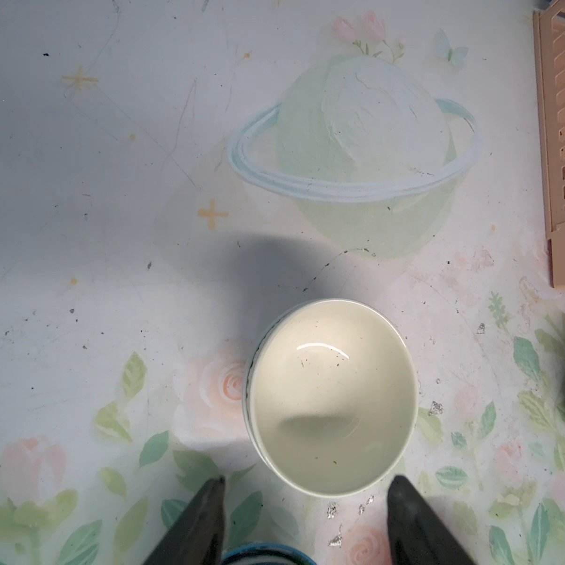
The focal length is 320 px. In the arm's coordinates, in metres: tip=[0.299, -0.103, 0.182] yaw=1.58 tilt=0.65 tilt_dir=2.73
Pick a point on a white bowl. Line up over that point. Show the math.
White bowl: at (330, 391)
Spot straight below the gripper: (242, 392)
Offset right in the image ≈ 0.071 m
Offset up in the image ≈ -0.001 m
Image right, in the arm's axes = (cos(yaw), sin(yaw)) = (cos(1.58), sin(1.58)) = (-0.009, 1.000)
Image up, in the arm's axes = (-sin(yaw), cos(yaw)) = (-1.000, -0.009)
Move = offset right · image right + offset up · image up = 0.071 · (-0.009, 1.000) + (-0.001) · (-1.000, -0.009) = (0.000, 0.071) m
New position = tip + move = (0.299, -0.103) + (0.000, 0.071) = (0.299, -0.032) m
Length of the move = √(0.000² + 0.071²) = 0.071 m
Lined up to begin with (within 0.02 m)? 0.071 ≥ 0.02, so no
